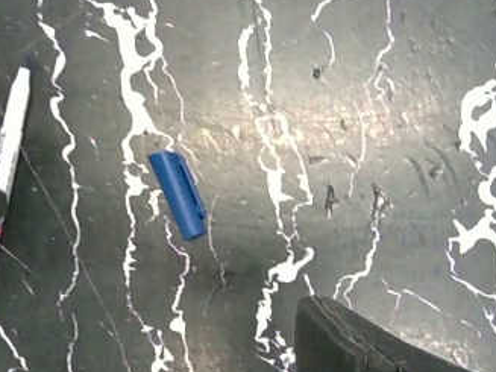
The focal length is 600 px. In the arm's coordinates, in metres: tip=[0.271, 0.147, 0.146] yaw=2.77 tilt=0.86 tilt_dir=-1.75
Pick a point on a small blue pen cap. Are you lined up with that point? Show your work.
Small blue pen cap: at (172, 172)
Where the gripper would land if it went straight down: (198, 265)
Offset right in the picture: about -0.011 m
Offset up in the picture: about 0.042 m
Picture right, in the arm's axes = (cos(yaw), sin(yaw)) = (cos(2.77), sin(2.77)) = (-0.932, 0.363)
Picture up, in the arm's axes = (-sin(yaw), cos(yaw)) = (-0.363, -0.932)
Move = offset right * picture right + offset up * picture up = -0.011 * (-0.932, 0.363) + 0.042 * (-0.363, -0.932) = (-0.005, -0.043) m
Goal = tip + move = (0.271, 0.147) + (-0.005, -0.043) = (0.266, 0.104) m
Distance to move = sqrt((-0.005)^2 + (-0.043)^2) = 0.043 m
Lined up (within 0.02 m)? 0.043 >= 0.02, so no
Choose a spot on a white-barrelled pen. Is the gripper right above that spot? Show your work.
White-barrelled pen: at (17, 105)
Where the gripper would land if it went straight down: (198, 265)
Offset right in the picture: about -0.087 m
Offset up in the picture: about 0.074 m
Picture right, in the arm's axes = (cos(yaw), sin(yaw)) = (cos(2.77), sin(2.77)) = (-0.932, 0.363)
Picture up, in the arm's axes = (-sin(yaw), cos(yaw)) = (-0.363, -0.932)
Move = offset right * picture right + offset up * picture up = -0.087 * (-0.932, 0.363) + 0.074 * (-0.363, -0.932) = (0.054, -0.101) m
Goal = tip + move = (0.271, 0.147) + (0.054, -0.101) = (0.325, 0.046) m
Distance to move = sqrt(0.054^2 + (-0.101)^2) = 0.115 m
Lined up (within 0.02 m)? 0.115 >= 0.02, so no
